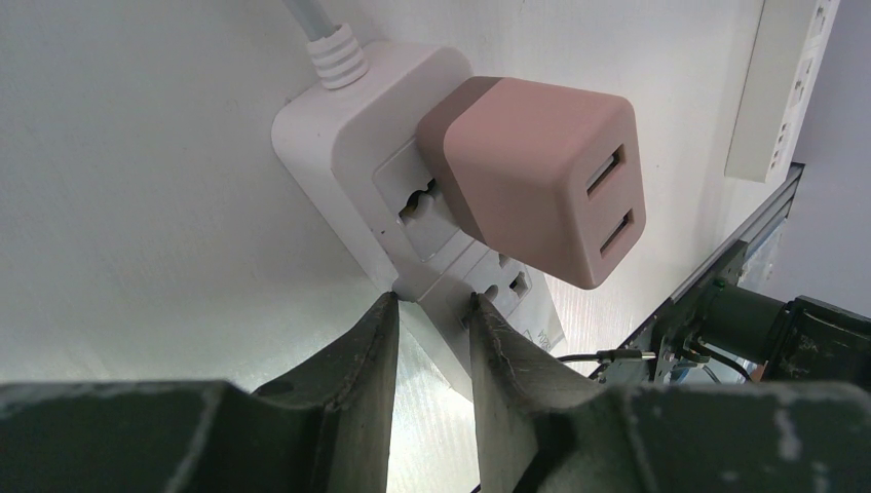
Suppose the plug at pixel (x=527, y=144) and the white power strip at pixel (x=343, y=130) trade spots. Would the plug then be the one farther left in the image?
Yes

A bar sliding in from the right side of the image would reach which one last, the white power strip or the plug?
The white power strip

